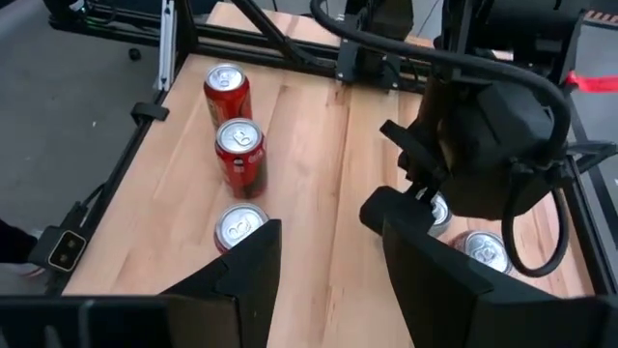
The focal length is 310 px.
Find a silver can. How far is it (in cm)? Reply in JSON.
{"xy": [479, 245], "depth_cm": 34.4}
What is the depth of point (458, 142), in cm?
20.7
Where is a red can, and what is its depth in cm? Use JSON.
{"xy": [226, 82], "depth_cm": 43.2}
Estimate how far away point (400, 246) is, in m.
0.091
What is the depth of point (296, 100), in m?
0.590
